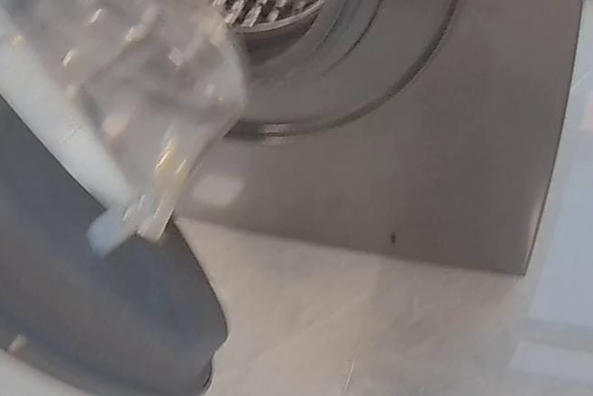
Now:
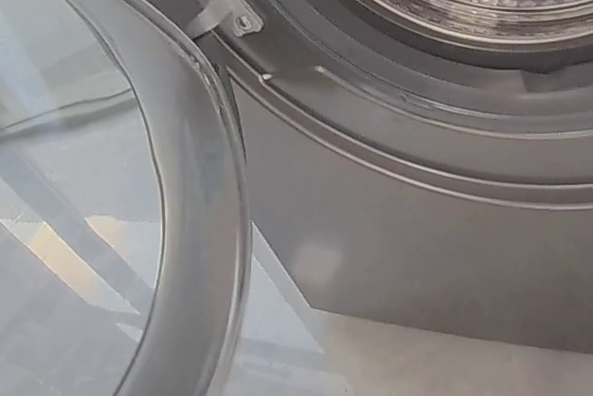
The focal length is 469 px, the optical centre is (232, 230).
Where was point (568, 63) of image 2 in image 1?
[262, 47]
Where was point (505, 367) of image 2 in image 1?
[279, 256]
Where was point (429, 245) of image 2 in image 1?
[201, 165]
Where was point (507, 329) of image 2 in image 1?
[276, 227]
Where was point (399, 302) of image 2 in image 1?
[201, 205]
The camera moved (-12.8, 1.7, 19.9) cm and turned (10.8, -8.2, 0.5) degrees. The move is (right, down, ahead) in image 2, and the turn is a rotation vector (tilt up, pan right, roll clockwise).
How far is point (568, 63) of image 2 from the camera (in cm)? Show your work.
In image 1: (262, 47)
Lens distortion: too large to triangulate
Depth ≈ 25.9 cm
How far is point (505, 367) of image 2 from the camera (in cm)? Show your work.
In image 1: (279, 256)
Lens distortion: too large to triangulate
Depth ≈ 45.6 cm
